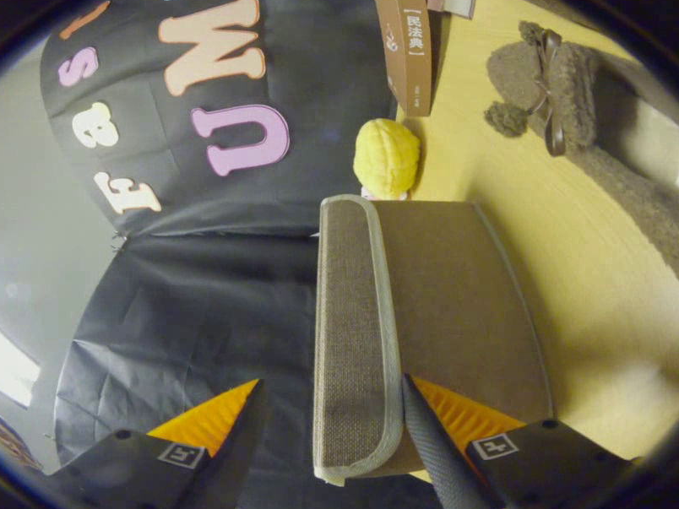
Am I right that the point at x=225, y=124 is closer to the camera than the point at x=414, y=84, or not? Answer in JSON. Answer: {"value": false}
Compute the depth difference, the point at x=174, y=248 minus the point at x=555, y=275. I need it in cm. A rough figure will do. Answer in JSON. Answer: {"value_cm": 90}
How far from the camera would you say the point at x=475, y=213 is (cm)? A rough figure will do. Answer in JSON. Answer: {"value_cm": 26}
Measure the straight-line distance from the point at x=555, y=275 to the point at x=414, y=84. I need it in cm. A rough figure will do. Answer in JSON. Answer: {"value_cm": 34}
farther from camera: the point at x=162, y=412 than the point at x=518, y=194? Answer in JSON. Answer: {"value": true}
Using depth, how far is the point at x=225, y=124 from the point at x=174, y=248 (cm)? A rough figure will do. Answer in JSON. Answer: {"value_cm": 66}
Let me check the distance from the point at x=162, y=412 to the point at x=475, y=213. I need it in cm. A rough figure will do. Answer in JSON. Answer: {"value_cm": 96}
